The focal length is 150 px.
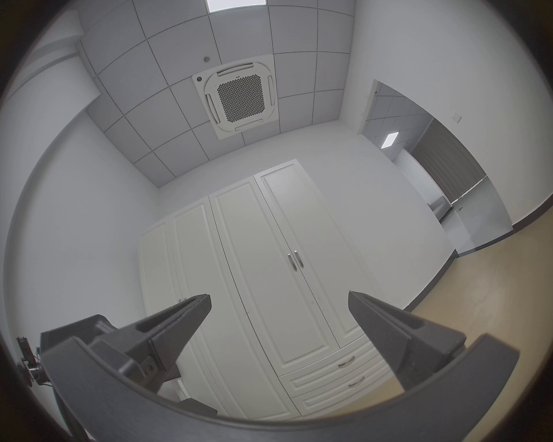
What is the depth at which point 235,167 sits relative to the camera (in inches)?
77.50

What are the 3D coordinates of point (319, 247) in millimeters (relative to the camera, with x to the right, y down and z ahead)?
(270, 164, 906)

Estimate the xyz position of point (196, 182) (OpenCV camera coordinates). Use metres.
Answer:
(-1.143, -0.559, 1.936)

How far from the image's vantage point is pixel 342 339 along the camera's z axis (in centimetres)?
67.7

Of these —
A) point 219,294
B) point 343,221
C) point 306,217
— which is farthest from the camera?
point 343,221

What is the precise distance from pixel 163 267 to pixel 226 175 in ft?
4.606

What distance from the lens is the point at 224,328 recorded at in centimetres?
74.8

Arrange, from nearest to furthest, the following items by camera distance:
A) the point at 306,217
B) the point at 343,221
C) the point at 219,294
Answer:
the point at 219,294 < the point at 306,217 < the point at 343,221

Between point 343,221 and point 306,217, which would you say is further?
point 343,221

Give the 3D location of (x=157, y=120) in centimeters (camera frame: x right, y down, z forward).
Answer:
(-136.5, -116.3, 121.6)

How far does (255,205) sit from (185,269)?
2.212 feet

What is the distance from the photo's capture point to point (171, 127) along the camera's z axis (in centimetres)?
138.7

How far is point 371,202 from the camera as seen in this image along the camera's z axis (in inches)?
62.62

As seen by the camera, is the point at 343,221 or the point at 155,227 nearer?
the point at 155,227

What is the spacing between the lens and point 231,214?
3.429 ft

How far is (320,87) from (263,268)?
2.497 meters

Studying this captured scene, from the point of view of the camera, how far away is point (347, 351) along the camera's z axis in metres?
0.640

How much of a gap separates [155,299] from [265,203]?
1090mm

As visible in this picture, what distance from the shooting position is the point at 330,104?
2008 millimetres

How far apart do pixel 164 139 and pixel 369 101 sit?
285.6 centimetres

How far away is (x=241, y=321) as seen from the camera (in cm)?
76.4

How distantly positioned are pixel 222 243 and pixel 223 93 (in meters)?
1.654

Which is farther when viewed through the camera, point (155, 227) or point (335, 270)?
point (155, 227)
